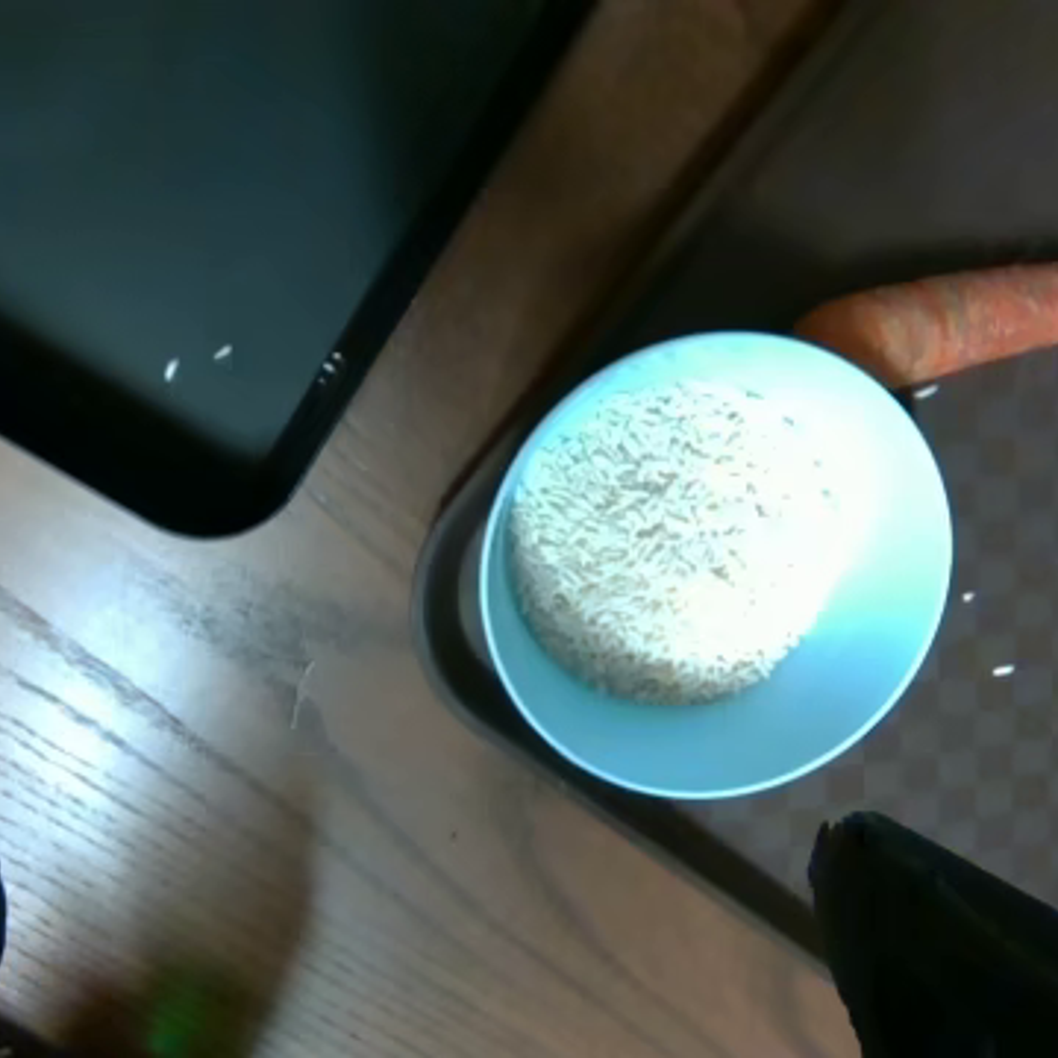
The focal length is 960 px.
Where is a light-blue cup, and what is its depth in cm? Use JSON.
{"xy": [730, 747], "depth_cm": 26.3}
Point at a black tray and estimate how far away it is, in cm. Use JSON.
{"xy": [991, 130], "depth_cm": 26.3}
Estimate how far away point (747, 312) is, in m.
0.27
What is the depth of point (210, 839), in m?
0.30
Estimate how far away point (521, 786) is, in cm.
30.0
